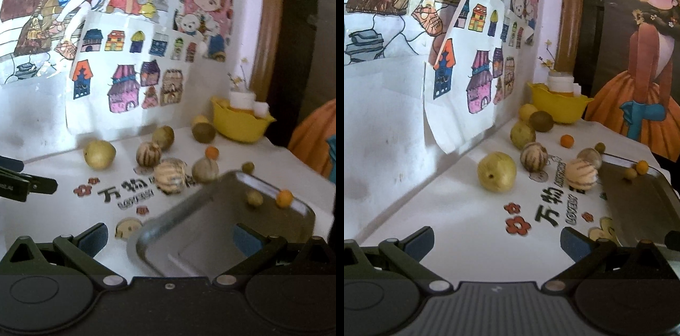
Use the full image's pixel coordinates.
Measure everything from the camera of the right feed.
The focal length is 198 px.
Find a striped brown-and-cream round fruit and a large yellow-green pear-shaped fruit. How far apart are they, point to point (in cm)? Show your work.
Striped brown-and-cream round fruit: at (533, 156), depth ≈ 31.4 cm
Large yellow-green pear-shaped fruit: at (497, 176), depth ≈ 24.4 cm
Offset in the image plane ≈ 6.7 cm
Depth offset = 31.4 − 24.4 = 7.0 cm
Straight-line distance = √(offset in the image plane² + depth offset²) = √(6.7² + 7.0²) = 9.7 cm
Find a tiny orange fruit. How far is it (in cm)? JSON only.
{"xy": [567, 141], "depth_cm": 42.9}
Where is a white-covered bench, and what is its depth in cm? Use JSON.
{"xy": [469, 235], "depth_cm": 20.8}
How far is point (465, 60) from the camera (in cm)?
24.3
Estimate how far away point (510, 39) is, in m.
0.35
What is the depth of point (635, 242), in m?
0.21
